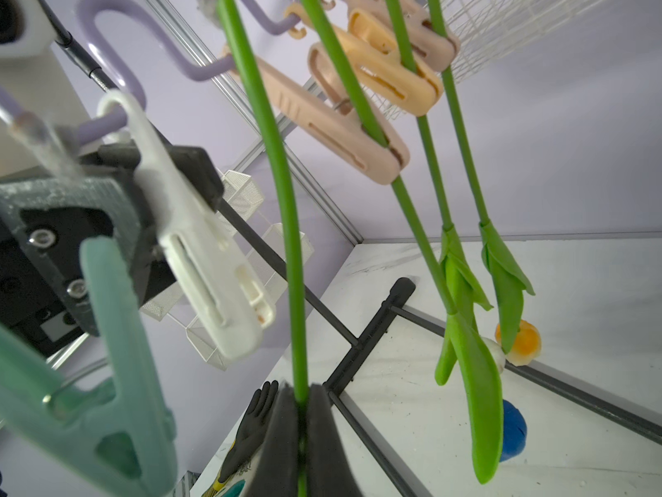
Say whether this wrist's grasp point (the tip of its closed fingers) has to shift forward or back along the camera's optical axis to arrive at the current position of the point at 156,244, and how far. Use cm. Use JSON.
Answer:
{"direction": "back", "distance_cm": 2.2}

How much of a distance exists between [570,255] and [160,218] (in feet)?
1.677

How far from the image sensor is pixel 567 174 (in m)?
0.400

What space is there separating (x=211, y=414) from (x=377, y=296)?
0.501m

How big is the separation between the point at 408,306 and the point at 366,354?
11.5 cm

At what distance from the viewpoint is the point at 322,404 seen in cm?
8.3

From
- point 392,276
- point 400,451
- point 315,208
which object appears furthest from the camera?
point 315,208

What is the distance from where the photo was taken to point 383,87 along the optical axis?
11.9cm

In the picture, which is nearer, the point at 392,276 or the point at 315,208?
the point at 392,276

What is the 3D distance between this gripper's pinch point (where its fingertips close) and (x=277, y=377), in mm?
643

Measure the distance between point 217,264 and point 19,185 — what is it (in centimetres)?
6.8

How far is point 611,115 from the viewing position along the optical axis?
1.087ft

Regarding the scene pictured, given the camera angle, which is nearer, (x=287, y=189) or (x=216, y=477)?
(x=287, y=189)

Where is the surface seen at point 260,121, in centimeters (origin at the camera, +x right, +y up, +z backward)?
(-1.7, 2.8, -6.3)

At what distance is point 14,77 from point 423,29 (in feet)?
0.572

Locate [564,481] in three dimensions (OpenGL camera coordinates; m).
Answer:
(0.210, -0.198, -0.286)

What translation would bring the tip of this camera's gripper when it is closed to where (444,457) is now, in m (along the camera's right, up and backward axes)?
(0.143, -0.183, -0.258)

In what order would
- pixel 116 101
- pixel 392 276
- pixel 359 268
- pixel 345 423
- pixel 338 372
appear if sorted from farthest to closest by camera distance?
pixel 359 268 → pixel 392 276 → pixel 338 372 → pixel 345 423 → pixel 116 101

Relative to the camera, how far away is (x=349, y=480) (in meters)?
0.062

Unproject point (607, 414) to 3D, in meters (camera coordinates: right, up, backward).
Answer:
(0.255, -0.144, -0.295)

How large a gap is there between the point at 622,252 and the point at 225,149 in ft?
2.410

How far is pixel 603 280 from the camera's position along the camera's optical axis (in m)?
0.378

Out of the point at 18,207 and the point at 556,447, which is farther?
the point at 556,447

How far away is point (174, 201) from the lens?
69mm

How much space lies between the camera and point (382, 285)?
645 mm

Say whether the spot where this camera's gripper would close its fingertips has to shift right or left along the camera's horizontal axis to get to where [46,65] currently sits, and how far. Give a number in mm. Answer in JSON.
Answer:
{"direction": "left", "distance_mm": 110}

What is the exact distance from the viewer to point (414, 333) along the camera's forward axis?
0.502 m
